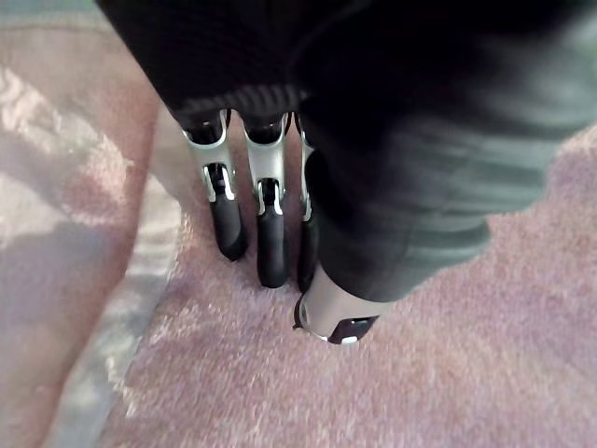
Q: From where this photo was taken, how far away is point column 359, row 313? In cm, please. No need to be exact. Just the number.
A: 8
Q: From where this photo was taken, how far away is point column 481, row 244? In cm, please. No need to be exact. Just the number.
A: 6
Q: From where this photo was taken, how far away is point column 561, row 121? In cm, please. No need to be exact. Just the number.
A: 5
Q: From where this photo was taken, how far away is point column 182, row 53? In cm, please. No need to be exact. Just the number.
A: 7
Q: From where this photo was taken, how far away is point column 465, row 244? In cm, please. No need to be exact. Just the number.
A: 6
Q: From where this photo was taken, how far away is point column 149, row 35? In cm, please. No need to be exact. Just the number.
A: 7
